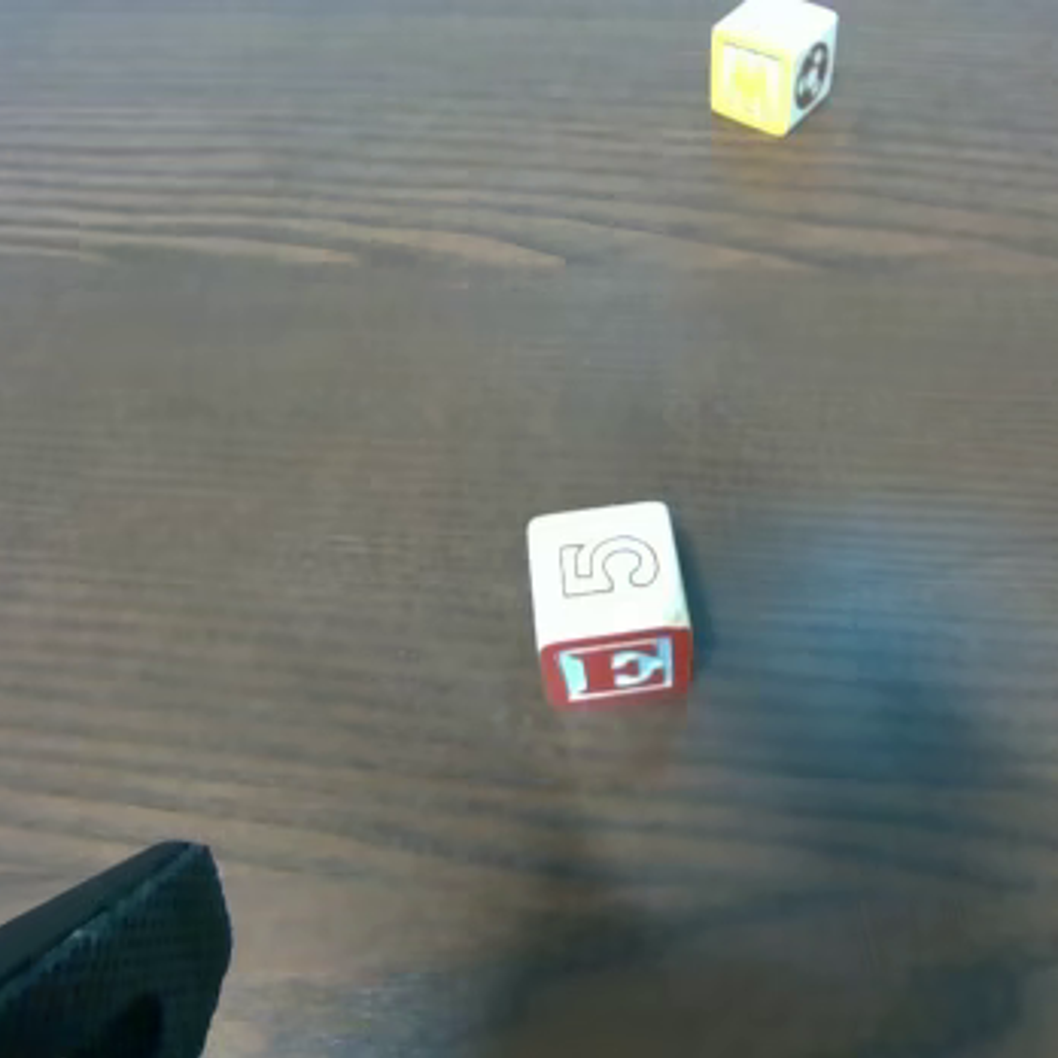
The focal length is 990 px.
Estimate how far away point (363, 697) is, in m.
0.216
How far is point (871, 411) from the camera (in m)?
0.262
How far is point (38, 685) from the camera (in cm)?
21.7
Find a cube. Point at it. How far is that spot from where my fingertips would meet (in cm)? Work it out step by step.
Where the fingertips would meet: at (660, 899), depth: about 9.5 cm
Cube: at (773, 65), depth: about 31.2 cm
Forward = object depth - fingertip depth = 31.2 - 9.5 = 21.7 cm
Right of the fingertips: about 3.4 cm
Down from the fingertips: about -18.7 cm
Distance = sqrt(forward^2 + right^2 + down^2) = sqrt(21.7^2 + 3.4^2 + (-18.7)^2) = 28.8 cm
